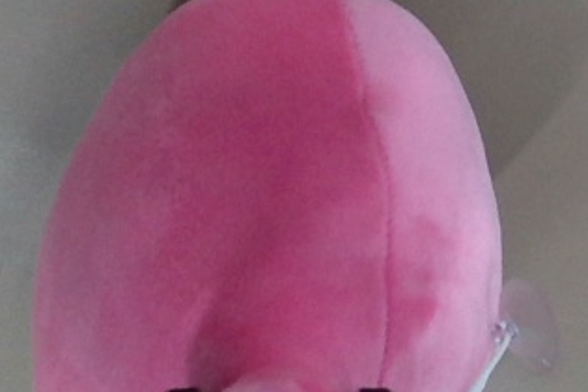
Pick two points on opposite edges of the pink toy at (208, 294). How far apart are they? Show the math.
True size ≈ 12.1 cm
Opposite edges: (37, 299), (499, 286)
Size in the image = √((499 - 37)² + (299 - 286)²) = 462 px
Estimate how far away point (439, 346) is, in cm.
17.3
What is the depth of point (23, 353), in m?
0.343
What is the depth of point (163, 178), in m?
0.167
